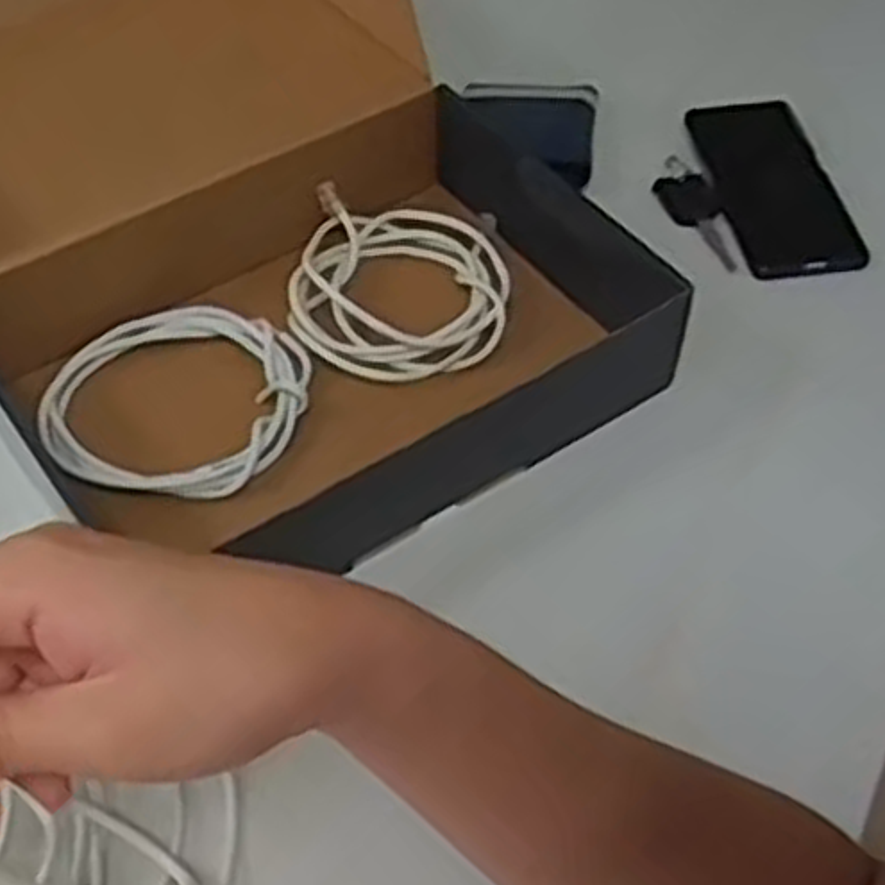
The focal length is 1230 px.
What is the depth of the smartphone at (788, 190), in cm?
82.4
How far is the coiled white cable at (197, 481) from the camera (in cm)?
69.3
